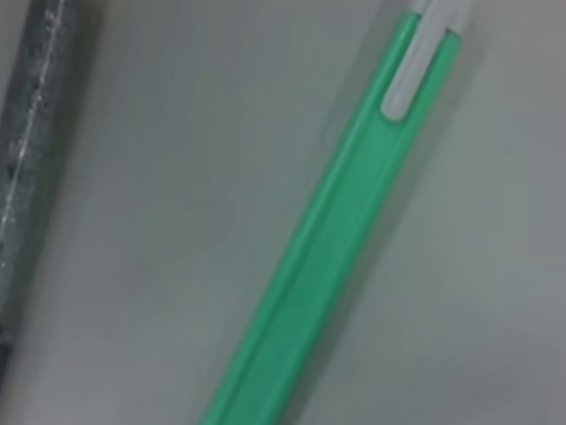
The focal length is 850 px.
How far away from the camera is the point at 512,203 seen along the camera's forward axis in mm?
200

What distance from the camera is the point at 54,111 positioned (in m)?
0.192

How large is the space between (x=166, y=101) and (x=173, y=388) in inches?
2.61

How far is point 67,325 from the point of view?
197 mm

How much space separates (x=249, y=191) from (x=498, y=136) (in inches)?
2.38

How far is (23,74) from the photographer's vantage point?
0.194 metres

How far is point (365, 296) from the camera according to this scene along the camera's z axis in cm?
19.8

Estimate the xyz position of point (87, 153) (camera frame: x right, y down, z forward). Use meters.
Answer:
(-0.045, -0.014, 0.201)

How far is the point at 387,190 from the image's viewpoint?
19.3cm

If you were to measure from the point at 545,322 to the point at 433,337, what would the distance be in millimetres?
27

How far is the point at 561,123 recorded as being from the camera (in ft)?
0.664

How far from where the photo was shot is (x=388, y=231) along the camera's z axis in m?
0.199

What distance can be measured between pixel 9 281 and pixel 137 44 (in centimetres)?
6.1

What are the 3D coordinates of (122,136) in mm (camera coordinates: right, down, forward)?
(-37, -18, 202)

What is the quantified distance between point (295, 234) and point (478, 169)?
0.155 feet

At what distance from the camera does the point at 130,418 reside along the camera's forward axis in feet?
0.639

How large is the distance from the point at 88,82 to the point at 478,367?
11.2 centimetres

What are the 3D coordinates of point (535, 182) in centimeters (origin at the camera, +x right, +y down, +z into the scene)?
(6.0, -0.7, 20.1)
